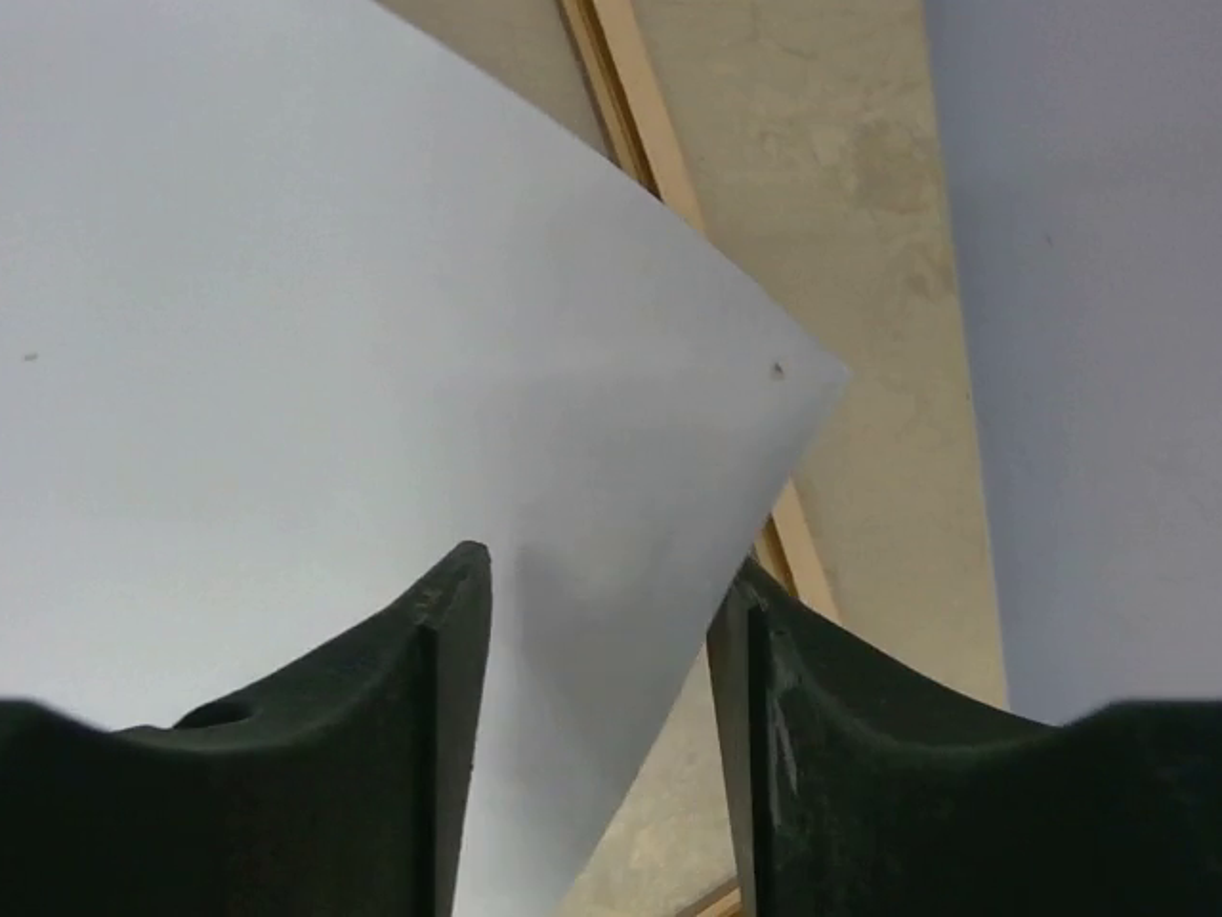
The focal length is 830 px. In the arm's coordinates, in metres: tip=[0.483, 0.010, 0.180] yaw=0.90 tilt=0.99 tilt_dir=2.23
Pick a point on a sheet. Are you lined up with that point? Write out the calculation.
Sheet: at (249, 325)
Spot straight below the gripper: (451, 534)
Error right in the image ≈ -0.065 m
Error up in the image ≈ 0.059 m
Image right, in the arm's axes = (cos(yaw), sin(yaw)) = (cos(0.90), sin(0.90)) = (0.622, 0.783)
Image up, in the arm's axes = (-sin(yaw), cos(yaw)) = (-0.783, 0.622)
Move = error right · image right + error up · image up = -0.065 · (0.622, 0.783) + 0.059 · (-0.783, 0.622) = (-0.087, -0.014) m
Goal = tip + move = (0.483, 0.010) + (-0.087, -0.014) = (0.396, -0.004) m
Distance to move = √((-0.087)² + (-0.014)²) = 0.088 m
Lined up (within 0.02 m)? 0.088 ≥ 0.02, so no
